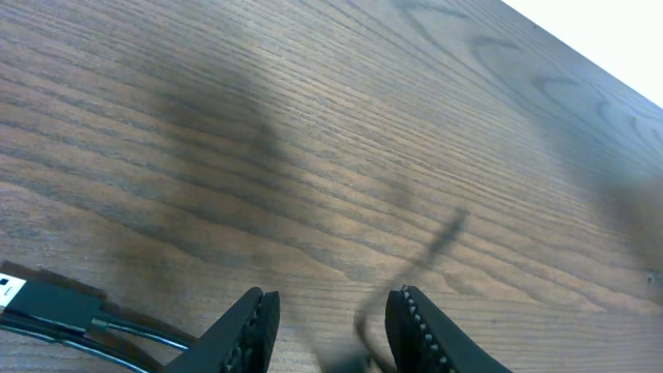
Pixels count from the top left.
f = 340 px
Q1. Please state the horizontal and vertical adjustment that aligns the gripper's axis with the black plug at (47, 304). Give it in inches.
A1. In the tool frame, pointing the fingers straight at the black plug at (47, 304) calls for a shift of 4.3 in to the left and 1.0 in down.

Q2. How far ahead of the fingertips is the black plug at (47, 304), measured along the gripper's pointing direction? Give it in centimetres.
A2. Something like 2.4 cm.

